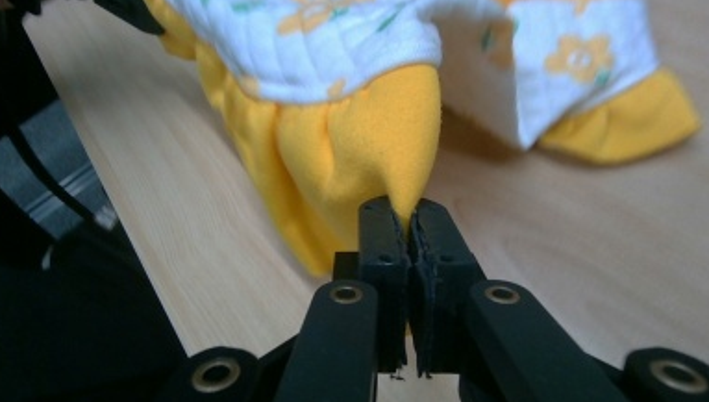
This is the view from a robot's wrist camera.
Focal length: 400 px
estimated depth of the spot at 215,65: 7 inches
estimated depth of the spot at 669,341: 5 inches
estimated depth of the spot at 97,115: 12 inches
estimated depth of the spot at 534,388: 2 inches
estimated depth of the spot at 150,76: 12 inches
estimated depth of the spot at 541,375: 2 inches
